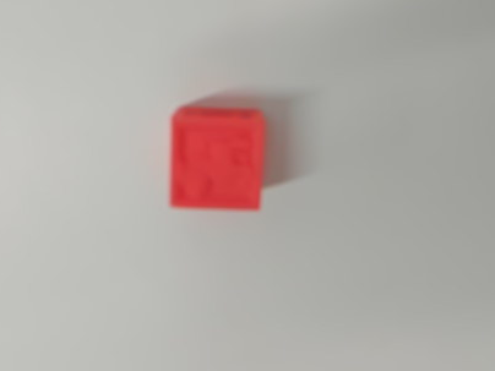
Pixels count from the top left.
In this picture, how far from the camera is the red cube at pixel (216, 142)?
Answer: Its depth is about 0.356 m.
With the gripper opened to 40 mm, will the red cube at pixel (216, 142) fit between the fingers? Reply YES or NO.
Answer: NO.
